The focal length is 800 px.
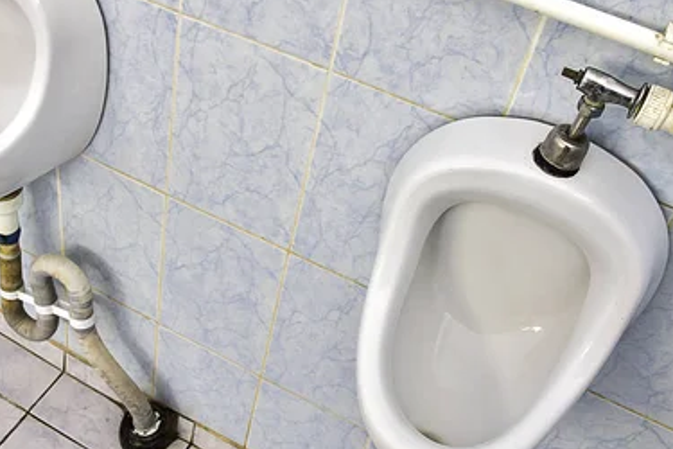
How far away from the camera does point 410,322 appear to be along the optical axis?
44.4 inches

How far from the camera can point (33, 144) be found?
45.0 inches

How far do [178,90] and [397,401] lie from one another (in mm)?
539

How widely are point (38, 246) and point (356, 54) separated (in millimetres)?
877

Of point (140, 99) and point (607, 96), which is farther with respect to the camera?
point (140, 99)

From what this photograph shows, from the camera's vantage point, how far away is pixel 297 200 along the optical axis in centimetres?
119

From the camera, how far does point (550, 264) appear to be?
1.04 metres

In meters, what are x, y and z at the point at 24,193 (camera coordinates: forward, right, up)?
(1.47, -0.59, 0.06)

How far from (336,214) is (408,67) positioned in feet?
0.90

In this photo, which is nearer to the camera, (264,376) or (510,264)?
(510,264)

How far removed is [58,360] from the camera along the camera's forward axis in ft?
5.81

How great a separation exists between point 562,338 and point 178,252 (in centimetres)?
65

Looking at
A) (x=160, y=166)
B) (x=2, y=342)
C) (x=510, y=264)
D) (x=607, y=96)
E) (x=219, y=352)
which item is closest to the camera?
(x=607, y=96)

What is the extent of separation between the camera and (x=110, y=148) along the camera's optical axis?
1300 mm

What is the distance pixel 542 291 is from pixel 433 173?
25 centimetres

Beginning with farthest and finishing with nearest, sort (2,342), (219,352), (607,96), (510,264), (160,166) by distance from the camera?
(2,342), (219,352), (160,166), (510,264), (607,96)

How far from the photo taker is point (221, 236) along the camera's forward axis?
1.31 m

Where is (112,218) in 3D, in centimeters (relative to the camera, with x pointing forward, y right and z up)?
(141, -40, 1)

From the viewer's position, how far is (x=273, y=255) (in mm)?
1288

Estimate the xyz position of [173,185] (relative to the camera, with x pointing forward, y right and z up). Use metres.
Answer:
(1.29, -0.27, 0.06)

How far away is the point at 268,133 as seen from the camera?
114 cm

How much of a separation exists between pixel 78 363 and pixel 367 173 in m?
0.96

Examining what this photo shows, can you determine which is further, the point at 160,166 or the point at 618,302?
the point at 160,166
